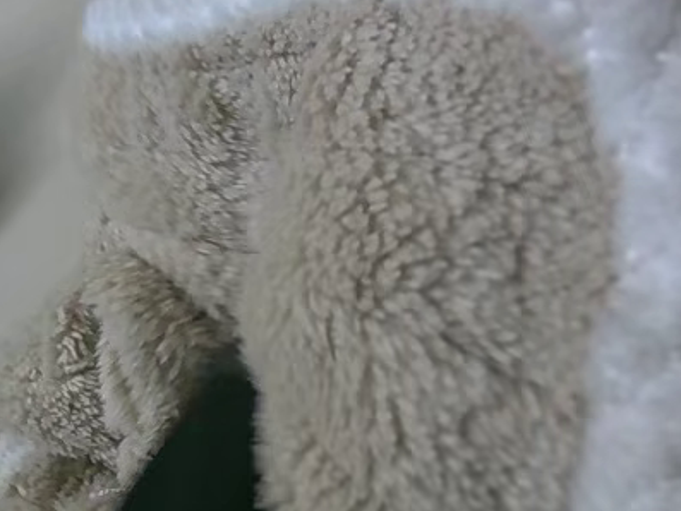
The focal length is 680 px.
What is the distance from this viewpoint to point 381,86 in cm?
6.3

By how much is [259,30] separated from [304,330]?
3.9 centimetres

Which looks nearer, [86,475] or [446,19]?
[446,19]

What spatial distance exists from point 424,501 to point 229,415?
1.9 cm

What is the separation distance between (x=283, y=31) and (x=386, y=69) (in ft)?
0.059

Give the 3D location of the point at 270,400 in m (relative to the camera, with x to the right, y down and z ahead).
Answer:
(-0.006, 0.013, 0.060)

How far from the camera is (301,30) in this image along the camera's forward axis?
74 mm

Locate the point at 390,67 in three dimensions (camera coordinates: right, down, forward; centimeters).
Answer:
(0.5, -1.7, 6.4)

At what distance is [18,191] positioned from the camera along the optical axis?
0.776ft

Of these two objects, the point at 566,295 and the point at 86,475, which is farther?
the point at 86,475

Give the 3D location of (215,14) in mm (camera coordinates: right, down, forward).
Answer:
(-16, -30, 85)

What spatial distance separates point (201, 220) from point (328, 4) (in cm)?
3.6

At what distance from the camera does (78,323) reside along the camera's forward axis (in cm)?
9.8

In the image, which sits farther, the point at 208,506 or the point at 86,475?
the point at 86,475

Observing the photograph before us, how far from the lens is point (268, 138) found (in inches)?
3.15

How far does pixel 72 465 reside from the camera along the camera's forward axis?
3.93 inches

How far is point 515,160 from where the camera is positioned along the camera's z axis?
0.192 feet

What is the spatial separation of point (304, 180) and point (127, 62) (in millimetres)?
47

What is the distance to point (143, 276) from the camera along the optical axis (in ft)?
0.325

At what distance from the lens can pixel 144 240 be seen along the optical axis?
0.103m
